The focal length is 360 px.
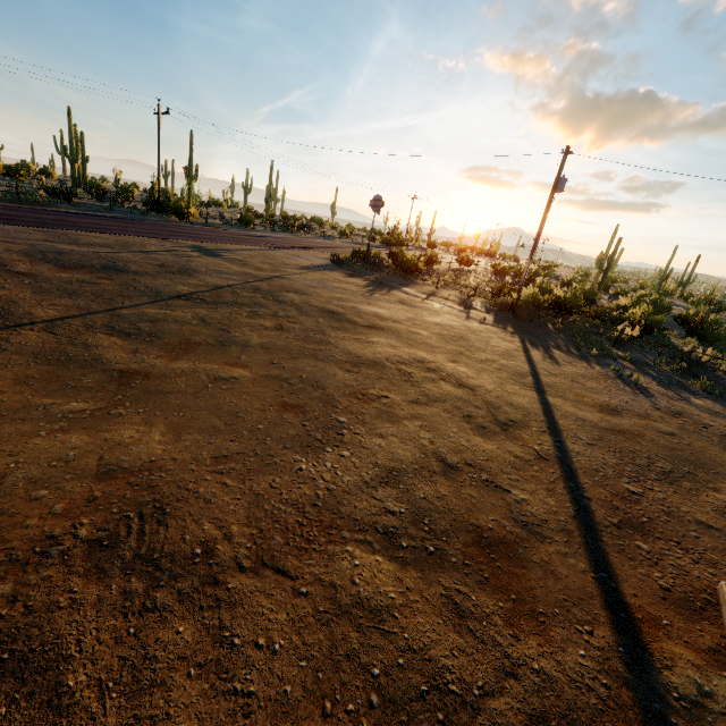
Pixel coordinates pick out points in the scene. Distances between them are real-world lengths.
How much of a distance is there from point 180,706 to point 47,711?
0.80 meters

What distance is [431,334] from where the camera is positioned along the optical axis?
41.6 ft

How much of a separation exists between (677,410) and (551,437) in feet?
19.9

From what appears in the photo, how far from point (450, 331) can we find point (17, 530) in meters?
12.2

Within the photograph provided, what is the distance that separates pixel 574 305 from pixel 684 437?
14.4 metres

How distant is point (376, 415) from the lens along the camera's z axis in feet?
21.9

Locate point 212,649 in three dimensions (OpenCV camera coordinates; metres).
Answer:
(-1.15, 2.19, 2.77)

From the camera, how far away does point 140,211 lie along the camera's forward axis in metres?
28.6

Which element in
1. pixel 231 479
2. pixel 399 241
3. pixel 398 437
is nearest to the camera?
pixel 231 479

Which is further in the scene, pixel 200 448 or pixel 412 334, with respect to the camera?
pixel 412 334

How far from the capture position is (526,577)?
3975 mm

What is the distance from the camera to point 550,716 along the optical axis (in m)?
2.78

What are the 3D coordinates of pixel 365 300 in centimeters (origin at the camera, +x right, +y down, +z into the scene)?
(12, -267, 1540)

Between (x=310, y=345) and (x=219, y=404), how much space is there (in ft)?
12.0

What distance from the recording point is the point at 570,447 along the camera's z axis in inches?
271

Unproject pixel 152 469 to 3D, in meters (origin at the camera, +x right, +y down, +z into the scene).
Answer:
(-2.55, 1.29, 4.40)

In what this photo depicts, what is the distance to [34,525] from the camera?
11.3 ft

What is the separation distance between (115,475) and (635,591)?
6.06 metres

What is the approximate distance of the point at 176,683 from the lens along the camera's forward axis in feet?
8.30

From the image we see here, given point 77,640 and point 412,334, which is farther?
point 412,334

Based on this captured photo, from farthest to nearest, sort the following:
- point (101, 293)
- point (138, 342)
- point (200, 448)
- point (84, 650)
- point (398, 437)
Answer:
point (101, 293) → point (138, 342) → point (398, 437) → point (200, 448) → point (84, 650)

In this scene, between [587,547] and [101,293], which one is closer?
[587,547]

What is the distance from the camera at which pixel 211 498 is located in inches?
163
